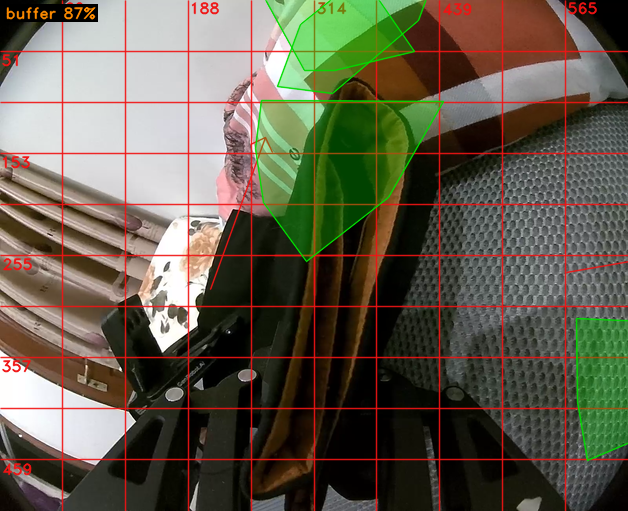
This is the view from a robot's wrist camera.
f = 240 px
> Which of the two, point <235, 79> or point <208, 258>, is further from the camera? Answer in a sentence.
For point <235, 79> versus point <208, 258>, the deeper object is point <208, 258>.
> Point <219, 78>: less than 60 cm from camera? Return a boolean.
True
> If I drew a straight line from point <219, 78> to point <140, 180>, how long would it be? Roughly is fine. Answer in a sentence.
The vector from point <219, 78> to point <140, 180> has a length of 59 cm.
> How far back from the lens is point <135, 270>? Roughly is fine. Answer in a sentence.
Point <135, 270> lies at roughly 86 cm from the camera.
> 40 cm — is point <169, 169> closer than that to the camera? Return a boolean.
False
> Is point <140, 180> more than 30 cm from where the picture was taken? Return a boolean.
True
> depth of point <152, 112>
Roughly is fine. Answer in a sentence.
The depth of point <152, 112> is 45 cm.
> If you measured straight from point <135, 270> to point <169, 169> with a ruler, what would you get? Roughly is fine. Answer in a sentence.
The vector from point <135, 270> to point <169, 169> has a length of 50 cm.
